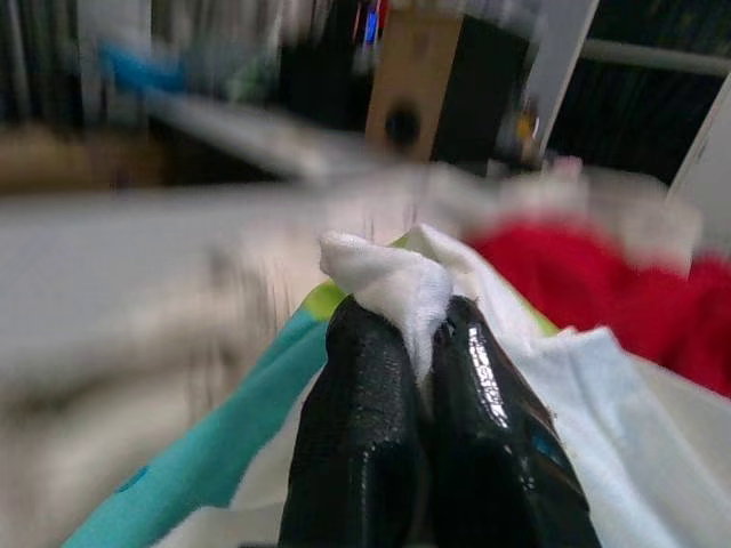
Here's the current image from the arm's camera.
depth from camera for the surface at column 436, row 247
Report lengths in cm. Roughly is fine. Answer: 11 cm
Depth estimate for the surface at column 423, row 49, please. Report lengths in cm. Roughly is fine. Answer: 94 cm
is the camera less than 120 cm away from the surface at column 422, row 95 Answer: Yep
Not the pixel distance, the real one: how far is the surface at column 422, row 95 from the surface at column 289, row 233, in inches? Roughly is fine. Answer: 30 in
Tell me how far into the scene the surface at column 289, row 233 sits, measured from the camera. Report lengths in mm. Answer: 309 mm
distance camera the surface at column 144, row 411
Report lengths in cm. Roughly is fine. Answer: 20 cm
